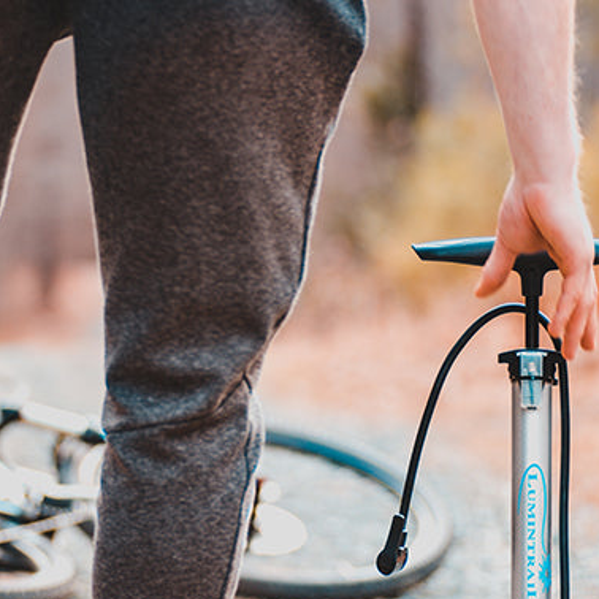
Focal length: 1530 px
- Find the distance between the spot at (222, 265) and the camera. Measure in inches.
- Roughly 46.5 inches from the viewpoint.
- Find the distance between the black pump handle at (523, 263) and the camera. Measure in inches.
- Roughly 52.7 inches from the viewpoint.
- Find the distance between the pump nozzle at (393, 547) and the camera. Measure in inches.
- Roughly 54.4 inches from the viewpoint.
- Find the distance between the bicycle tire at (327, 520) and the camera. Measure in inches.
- Roughly 124.3 inches from the viewpoint.
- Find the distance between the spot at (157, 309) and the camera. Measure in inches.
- Roughly 46.8 inches from the viewpoint.
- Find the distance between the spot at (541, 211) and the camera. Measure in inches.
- Roughly 49.5 inches from the viewpoint.
